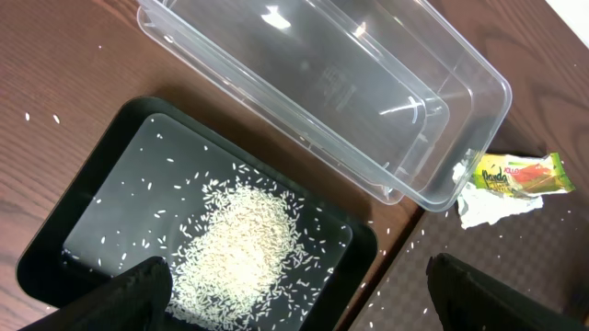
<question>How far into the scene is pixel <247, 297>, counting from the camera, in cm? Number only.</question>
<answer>30.8</answer>
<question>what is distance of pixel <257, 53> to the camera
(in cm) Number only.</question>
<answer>30.0</answer>
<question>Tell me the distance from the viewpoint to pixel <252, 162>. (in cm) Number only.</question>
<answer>30.1</answer>
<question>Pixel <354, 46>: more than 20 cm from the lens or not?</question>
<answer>yes</answer>
